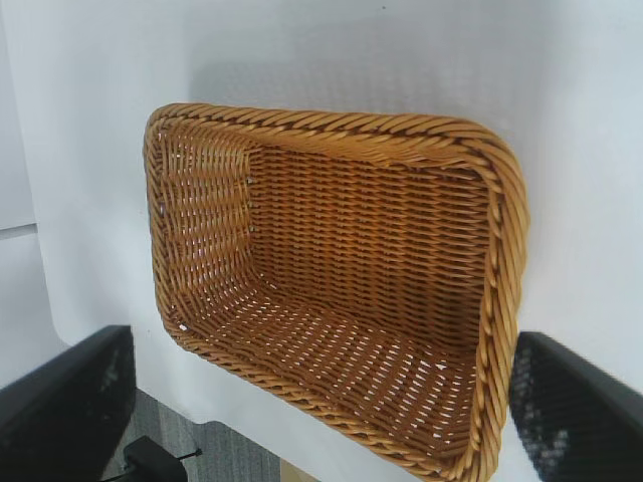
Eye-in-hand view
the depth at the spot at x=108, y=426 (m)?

Its depth is about 0.104 meters.

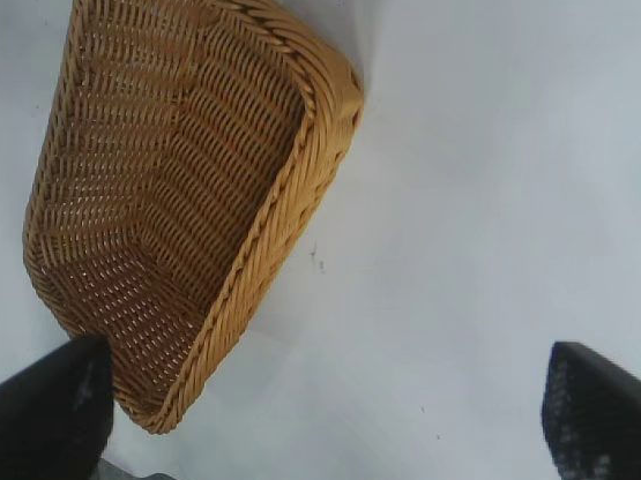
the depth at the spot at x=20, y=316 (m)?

Its depth is about 0.618 meters.

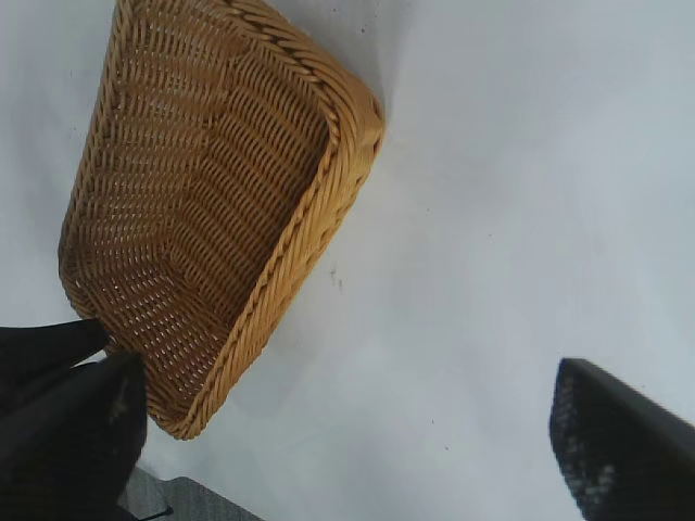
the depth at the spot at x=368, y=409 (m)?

Its depth is about 0.364 meters.

